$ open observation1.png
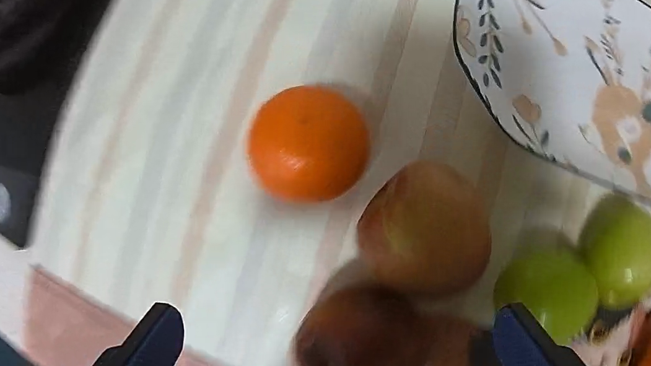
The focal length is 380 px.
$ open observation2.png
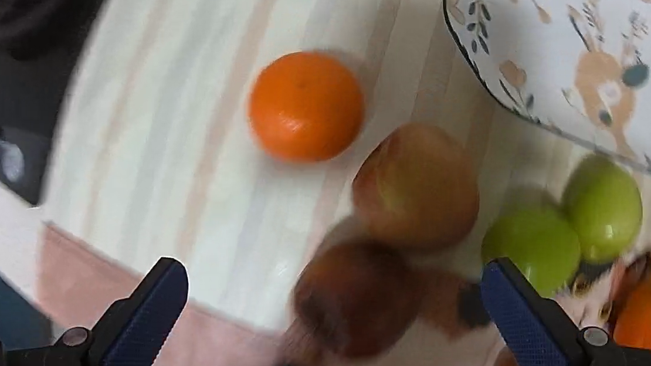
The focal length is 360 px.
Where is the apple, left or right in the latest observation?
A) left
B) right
B
